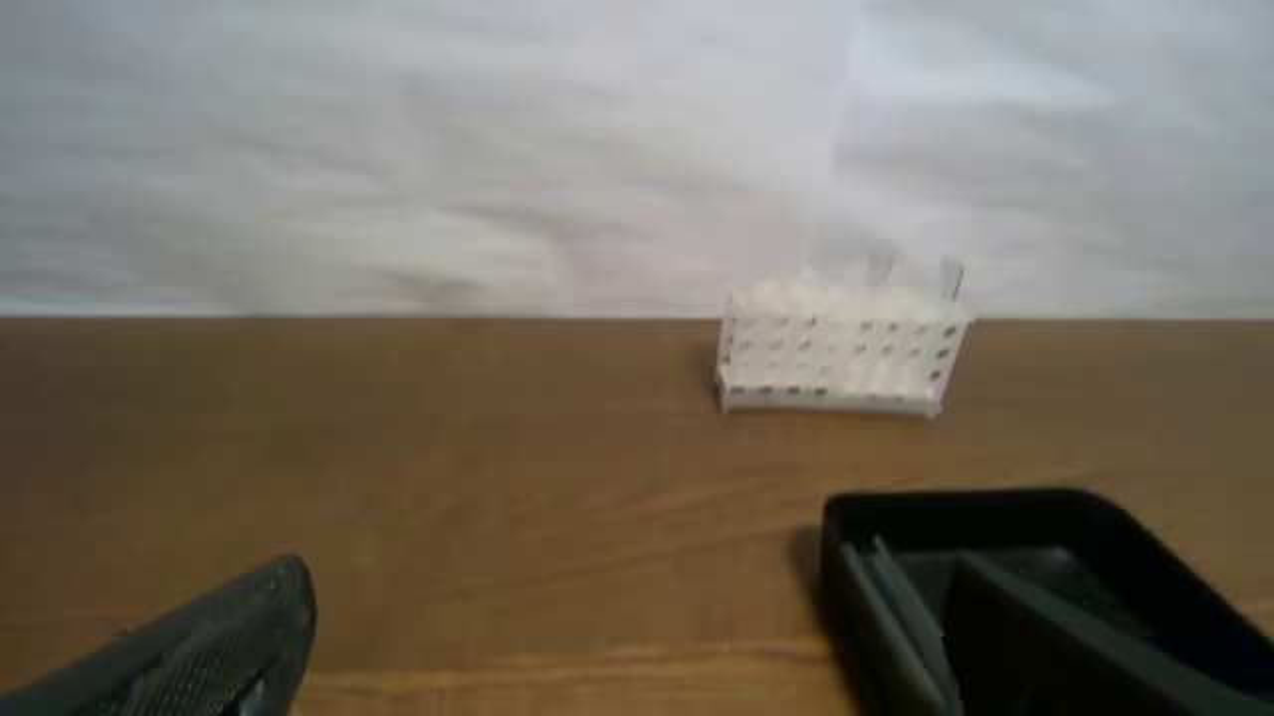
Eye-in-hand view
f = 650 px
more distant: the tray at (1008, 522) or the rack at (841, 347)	The rack
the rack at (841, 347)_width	9.5 cm
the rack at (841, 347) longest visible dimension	18.5 cm
